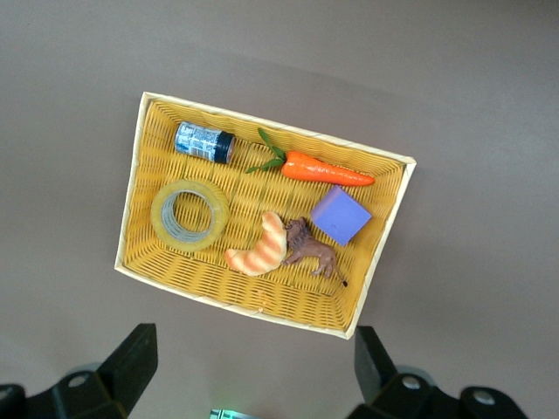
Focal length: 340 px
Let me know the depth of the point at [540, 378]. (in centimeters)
59.5 cm
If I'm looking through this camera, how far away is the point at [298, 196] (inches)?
21.6 in
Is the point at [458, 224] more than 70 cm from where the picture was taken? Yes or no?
no
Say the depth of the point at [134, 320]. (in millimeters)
615 mm
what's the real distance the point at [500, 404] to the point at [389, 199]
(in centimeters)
41.7 cm
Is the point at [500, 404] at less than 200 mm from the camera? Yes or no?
yes
